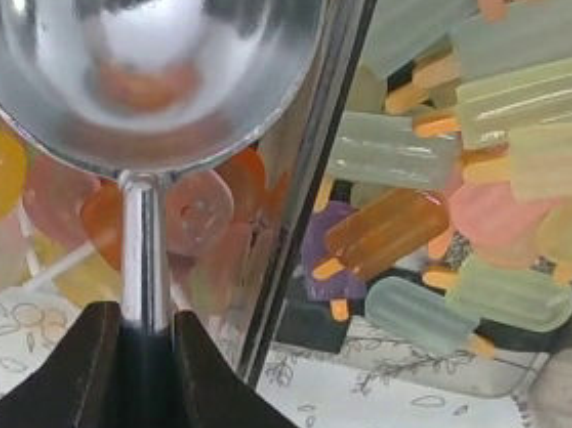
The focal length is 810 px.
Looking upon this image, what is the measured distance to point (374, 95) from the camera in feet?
0.56

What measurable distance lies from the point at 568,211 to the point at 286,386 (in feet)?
0.30

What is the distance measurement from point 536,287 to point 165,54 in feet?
0.39

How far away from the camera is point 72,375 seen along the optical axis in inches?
4.09

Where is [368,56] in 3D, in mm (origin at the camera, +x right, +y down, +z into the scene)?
(16, -31, 165)

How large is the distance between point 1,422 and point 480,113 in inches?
4.55

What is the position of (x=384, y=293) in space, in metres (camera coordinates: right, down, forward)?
(0.024, 0.020, 0.206)

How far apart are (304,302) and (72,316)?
0.220ft

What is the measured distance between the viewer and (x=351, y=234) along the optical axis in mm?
192

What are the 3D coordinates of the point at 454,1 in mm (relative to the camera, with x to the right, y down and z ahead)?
(30, -39, 156)

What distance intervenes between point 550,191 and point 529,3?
0.135 ft

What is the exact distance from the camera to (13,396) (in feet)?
0.31

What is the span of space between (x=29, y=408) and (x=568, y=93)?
0.12 m

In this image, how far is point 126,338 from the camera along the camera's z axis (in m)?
0.12

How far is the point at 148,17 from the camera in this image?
117mm

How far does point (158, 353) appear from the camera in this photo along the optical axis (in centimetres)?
11.8

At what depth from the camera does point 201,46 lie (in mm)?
120

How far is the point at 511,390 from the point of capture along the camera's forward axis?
226 millimetres
